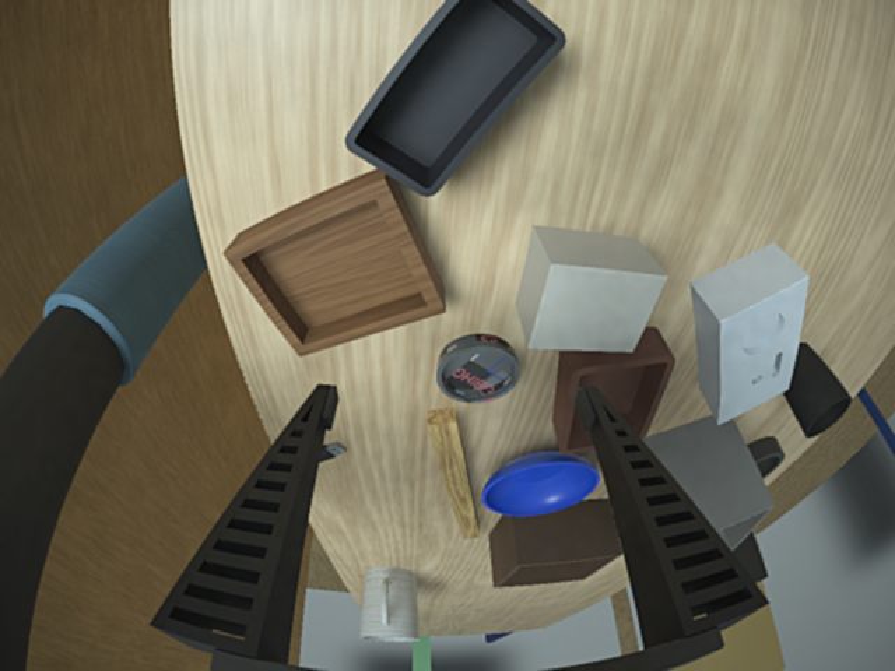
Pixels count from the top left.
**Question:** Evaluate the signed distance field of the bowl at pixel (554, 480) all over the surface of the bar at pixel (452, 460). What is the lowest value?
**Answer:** 1.4cm.

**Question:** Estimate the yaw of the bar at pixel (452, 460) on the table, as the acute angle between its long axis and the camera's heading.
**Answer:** 5°.

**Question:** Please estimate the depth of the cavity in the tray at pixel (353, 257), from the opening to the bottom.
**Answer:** 1.4cm.

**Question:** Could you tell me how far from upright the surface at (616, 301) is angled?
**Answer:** 90°.

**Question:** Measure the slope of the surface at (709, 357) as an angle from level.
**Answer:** 90°.

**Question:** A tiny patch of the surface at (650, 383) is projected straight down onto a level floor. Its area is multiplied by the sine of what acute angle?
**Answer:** 0°.

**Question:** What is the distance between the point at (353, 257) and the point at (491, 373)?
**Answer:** 11.5cm.

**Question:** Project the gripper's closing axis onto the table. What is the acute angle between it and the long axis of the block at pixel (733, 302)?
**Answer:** 58°.

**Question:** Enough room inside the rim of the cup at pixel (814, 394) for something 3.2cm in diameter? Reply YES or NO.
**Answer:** YES.

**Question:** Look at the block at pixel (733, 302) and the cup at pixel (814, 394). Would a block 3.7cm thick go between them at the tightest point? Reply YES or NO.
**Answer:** NO.

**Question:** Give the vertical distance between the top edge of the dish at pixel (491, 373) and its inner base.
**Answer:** 0.9cm.

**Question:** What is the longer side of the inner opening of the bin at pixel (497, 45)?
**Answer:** 7.4cm.

